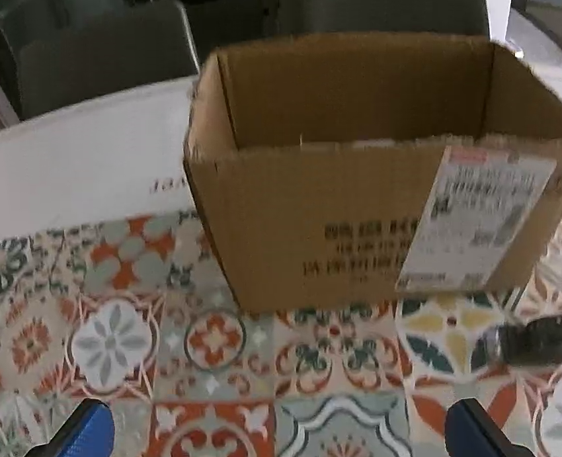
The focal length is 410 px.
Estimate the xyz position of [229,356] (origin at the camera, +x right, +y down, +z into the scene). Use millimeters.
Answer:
(-39, 96, 294)

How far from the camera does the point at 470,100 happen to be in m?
0.321

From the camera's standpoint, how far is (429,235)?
23.9 centimetres

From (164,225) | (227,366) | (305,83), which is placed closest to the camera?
(227,366)

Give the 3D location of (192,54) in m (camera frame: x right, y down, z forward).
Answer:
(-0.144, -0.292, 0.621)

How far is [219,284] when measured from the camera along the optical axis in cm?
33.9

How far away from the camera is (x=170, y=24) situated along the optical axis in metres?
0.600

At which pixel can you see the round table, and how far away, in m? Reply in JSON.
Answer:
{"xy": [72, 156], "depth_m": 0.512}

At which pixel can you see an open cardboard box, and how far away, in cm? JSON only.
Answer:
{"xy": [383, 208], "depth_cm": 22.3}

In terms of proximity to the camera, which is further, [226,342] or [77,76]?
[77,76]

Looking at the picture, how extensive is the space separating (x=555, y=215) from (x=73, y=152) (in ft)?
1.852

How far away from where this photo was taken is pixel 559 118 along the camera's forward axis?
0.216 meters

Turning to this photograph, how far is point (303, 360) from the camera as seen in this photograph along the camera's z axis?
0.929ft

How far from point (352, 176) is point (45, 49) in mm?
709

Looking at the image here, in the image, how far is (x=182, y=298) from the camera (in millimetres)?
334

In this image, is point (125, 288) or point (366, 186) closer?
point (366, 186)

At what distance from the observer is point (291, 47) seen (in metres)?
0.296

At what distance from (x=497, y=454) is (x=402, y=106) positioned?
0.308m

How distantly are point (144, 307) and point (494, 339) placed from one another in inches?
11.16
